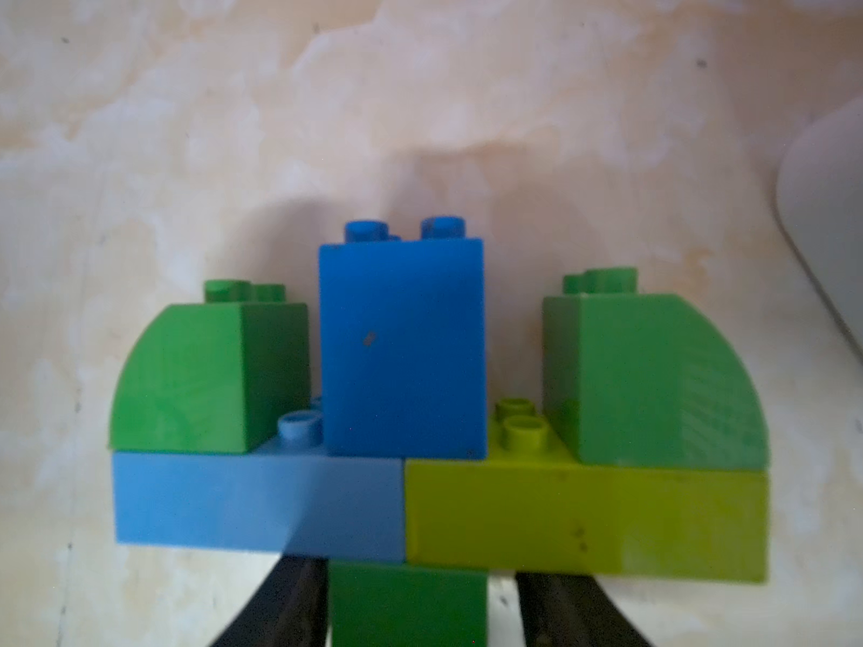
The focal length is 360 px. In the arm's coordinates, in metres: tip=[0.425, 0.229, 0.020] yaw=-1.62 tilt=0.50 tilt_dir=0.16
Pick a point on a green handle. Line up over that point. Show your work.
Green handle: at (407, 610)
Going straight down, the gripper lands at: (420, 524)
Gap right in the picture ~ 0.000 m
Gap up in the picture ~ -0.002 m
Picture right, in the arm's axes = (cos(yaw), sin(yaw)) = (cos(-1.62), sin(-1.62)) = (-0.049, -0.999)
Picture up, in the arm's axes = (-sin(yaw), cos(yaw)) = (0.999, -0.049)
Move = gap right * picture right + gap up * picture up = 0.000 * (-0.049, -0.999) + (-0.002) * (0.999, -0.049) = (-0.002, 0.000) m
New position = tip + move = (0.425, 0.229) + (-0.002, 0.000) = (0.423, 0.229) m
Distance to move = sqrt((-0.002)**2 + 0.000**2) = 0.002 m
Lined up already (within 0.02 m)? 0.002 < 0.02, so yes
